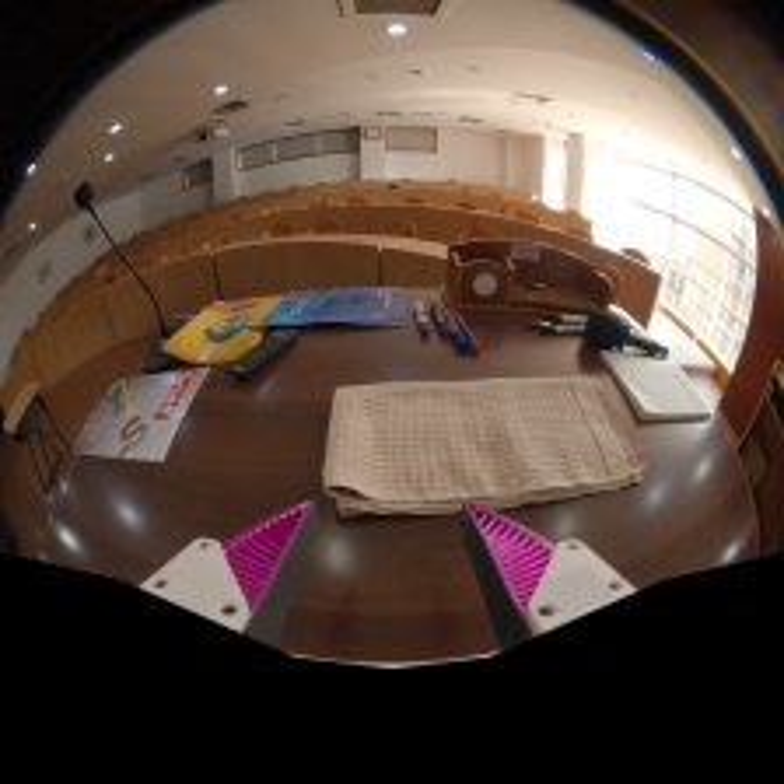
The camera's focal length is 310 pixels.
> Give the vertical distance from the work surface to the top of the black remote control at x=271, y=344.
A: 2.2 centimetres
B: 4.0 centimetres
A
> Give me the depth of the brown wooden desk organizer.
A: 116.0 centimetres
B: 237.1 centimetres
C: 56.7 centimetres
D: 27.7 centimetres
C
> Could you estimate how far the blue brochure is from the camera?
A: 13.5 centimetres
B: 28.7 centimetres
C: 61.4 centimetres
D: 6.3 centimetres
C
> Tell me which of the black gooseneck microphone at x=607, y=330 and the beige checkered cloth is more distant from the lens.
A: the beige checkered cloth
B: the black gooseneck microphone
B
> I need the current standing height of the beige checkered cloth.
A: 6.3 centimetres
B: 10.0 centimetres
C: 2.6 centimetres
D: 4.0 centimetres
D
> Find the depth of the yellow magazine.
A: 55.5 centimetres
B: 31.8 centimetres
A
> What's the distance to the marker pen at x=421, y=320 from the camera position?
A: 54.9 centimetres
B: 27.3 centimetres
A
